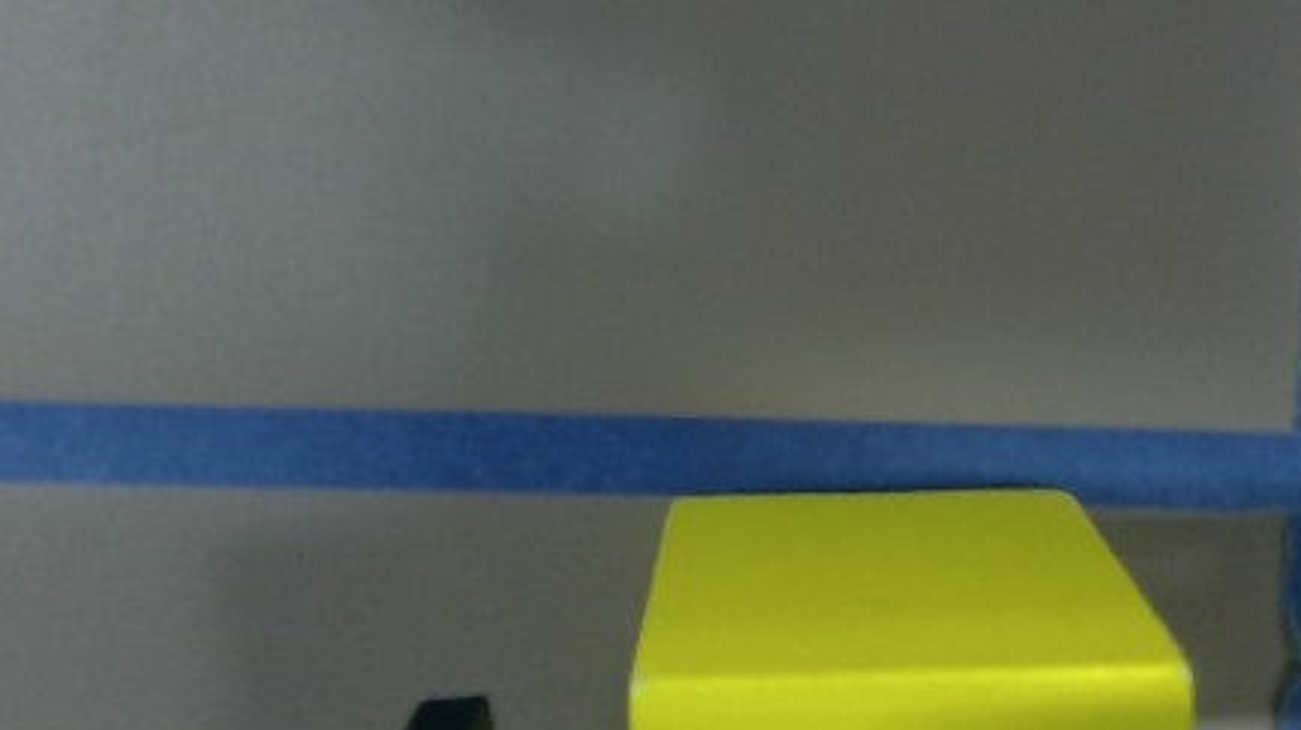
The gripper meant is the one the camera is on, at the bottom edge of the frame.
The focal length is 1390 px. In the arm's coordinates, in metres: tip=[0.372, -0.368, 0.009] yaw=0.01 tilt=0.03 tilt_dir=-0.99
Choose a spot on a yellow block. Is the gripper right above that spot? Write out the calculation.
Yellow block: pixel (911, 701)
Going straight down, the gripper lands at: (900, 673)
Error right in the picture ≈ -0.003 m
Error up in the picture ≈ 0.021 m (measured in the arm's xy plane; from this camera angle, the point appears below the landing spot)
Picture right, in the arm's axes = (cos(yaw), sin(yaw)) = (cos(0.01), sin(0.01)) = (1.000, 0.010)
Picture up, in the arm's axes = (-sin(yaw), cos(yaw)) = (-0.010, 1.000)
Move = error right × picture right + error up × picture up = -0.003 × (1.000, 0.010) + 0.021 × (-0.010, 1.000) = (-0.003, 0.021) m
New position = tip + move = (0.372, -0.368) + (-0.003, 0.021) = (0.369, -0.347) m
Length of the move = √((-0.003)² + 0.021²) = 0.021 m
Lined up (within 0.02 m)? 0.021 ≥ 0.02, so no
